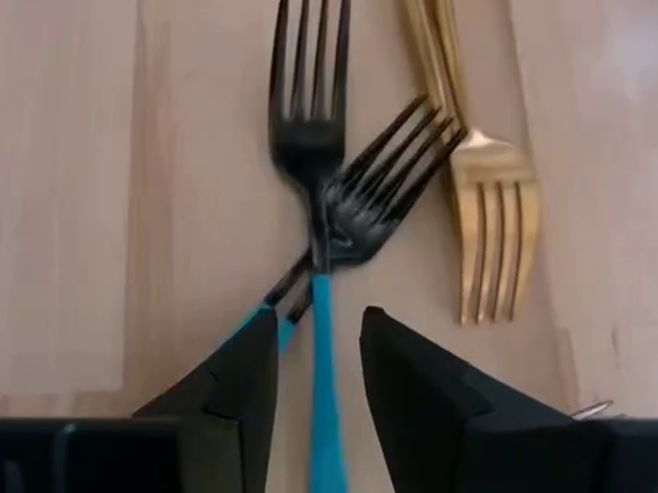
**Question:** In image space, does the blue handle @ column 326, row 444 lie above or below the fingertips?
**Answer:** below

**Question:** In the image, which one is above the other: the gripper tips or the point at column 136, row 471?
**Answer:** the gripper tips

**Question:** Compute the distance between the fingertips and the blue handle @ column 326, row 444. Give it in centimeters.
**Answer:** 4.2

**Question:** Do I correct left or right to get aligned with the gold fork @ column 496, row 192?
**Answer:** right

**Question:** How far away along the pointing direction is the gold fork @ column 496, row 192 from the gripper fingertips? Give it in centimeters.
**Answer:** 3.5

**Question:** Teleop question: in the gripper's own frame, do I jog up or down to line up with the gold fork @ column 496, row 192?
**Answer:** up

